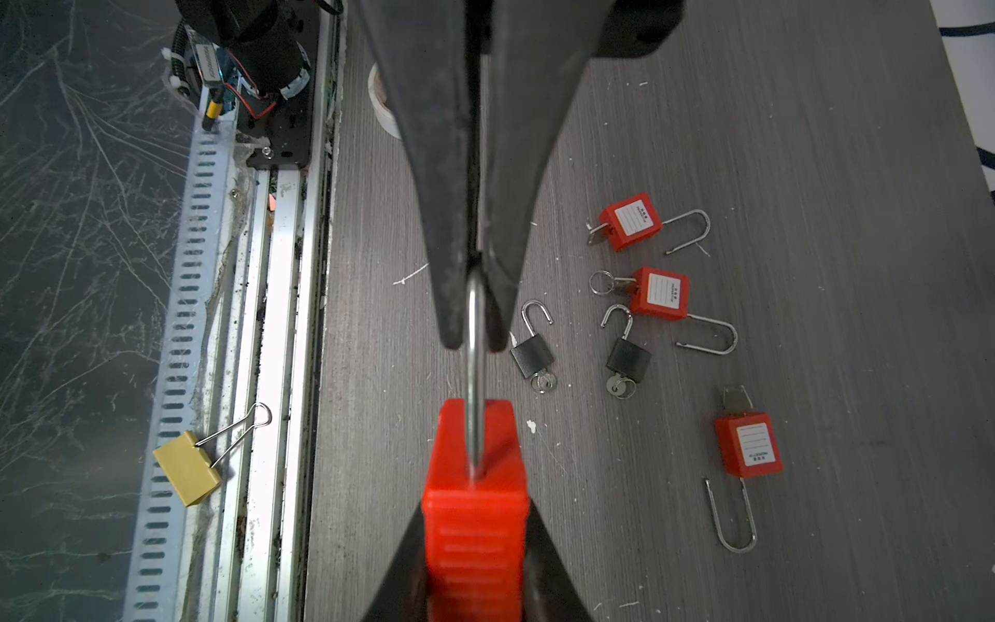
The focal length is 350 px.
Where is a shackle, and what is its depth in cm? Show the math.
Position in the image: (473, 345)
Edge pixels: (474, 479), (476, 266)
Span in the image = √((476 − 474)² + (479 − 266)²) = 213 px
True span ≈ 4.0 cm
Depth = focal length × true span ÷ span in the image = 350 × 4.0 ÷ 213 = 6.6 cm
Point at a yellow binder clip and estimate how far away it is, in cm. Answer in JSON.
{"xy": [185, 468], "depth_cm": 28.0}
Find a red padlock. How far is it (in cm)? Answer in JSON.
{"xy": [473, 485], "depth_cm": 6.8}
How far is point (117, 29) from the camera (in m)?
0.376
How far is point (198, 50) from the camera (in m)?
0.315
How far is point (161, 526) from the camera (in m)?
0.286
